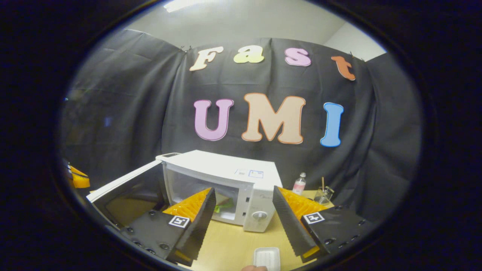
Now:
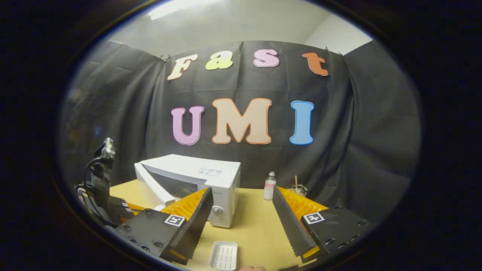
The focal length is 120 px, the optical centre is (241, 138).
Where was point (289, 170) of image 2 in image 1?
[317, 171]
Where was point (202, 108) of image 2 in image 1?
[231, 102]
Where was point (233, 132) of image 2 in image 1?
[265, 130]
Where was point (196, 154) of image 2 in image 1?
[223, 151]
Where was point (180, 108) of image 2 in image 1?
[205, 100]
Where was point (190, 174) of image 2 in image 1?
[231, 175]
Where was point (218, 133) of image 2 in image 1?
[249, 129]
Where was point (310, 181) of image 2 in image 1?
[332, 183]
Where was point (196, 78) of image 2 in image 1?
[224, 71]
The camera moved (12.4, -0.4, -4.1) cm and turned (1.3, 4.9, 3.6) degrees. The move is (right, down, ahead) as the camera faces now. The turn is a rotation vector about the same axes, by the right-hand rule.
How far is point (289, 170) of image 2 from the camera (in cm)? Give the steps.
In image 1: (317, 171)
Lens distortion: too large to triangulate
Estimated depth ≈ 70.6 cm
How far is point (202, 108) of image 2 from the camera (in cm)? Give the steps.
In image 1: (231, 102)
Lens distortion: too large to triangulate
Estimated depth ≈ 74.4 cm
